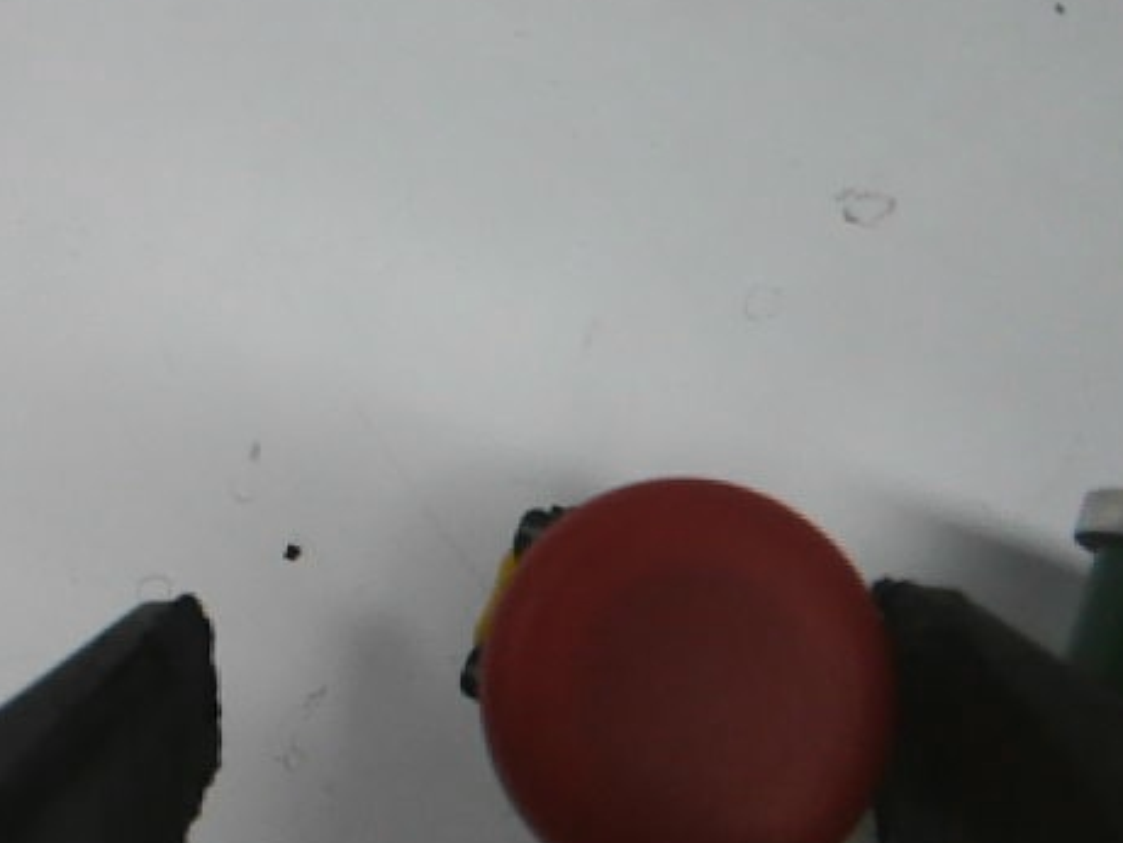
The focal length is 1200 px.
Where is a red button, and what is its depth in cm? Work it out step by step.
Location: (688, 671)
Endpoints: (481, 693), (890, 693)
Size in the image = 890 − 481 = 409 px
Real size ≈ 3.8 cm
Depth = focal length × real size ÷ size in the image = 1200 × 3.8 ÷ 409 = 11.1 cm
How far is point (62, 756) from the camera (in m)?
0.08
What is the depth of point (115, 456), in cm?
18.8
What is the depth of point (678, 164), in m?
0.20
